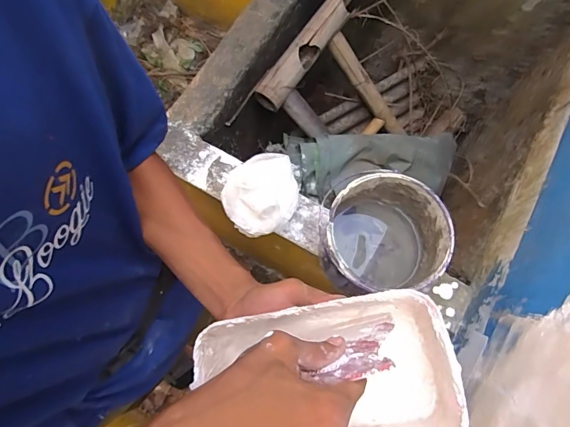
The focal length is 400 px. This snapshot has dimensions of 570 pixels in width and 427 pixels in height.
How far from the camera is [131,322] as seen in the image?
18.18 inches

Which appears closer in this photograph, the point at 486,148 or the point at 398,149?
the point at 398,149

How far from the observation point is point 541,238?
65.4 centimetres

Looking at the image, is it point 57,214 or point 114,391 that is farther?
point 114,391

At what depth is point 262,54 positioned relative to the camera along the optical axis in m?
0.947

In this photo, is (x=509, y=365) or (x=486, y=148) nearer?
(x=509, y=365)

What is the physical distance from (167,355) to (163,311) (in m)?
0.080

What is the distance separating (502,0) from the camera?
106.0 cm

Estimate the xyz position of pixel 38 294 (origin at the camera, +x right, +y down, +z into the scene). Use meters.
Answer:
(-0.184, 0.060, 0.290)

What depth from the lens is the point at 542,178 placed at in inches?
29.94

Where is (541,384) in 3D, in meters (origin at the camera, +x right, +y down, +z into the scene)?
(0.288, 0.193, 0.467)

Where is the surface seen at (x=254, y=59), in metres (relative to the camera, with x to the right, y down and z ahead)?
(-0.071, -0.353, 0.907)

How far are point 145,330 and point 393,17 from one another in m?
1.155

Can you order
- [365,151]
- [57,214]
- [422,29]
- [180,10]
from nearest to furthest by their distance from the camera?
[57,214] < [365,151] < [422,29] < [180,10]

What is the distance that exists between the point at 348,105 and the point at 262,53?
46.7cm

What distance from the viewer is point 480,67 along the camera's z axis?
129.5 centimetres

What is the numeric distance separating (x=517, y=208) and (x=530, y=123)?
0.973 ft

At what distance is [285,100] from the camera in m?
1.044

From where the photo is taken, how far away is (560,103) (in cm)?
86.7

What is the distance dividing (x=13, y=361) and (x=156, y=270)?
0.216 metres

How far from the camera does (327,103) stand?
153.6 cm

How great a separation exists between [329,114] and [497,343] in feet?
2.897

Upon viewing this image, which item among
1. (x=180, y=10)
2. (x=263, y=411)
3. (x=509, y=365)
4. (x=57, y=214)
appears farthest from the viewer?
(x=180, y=10)
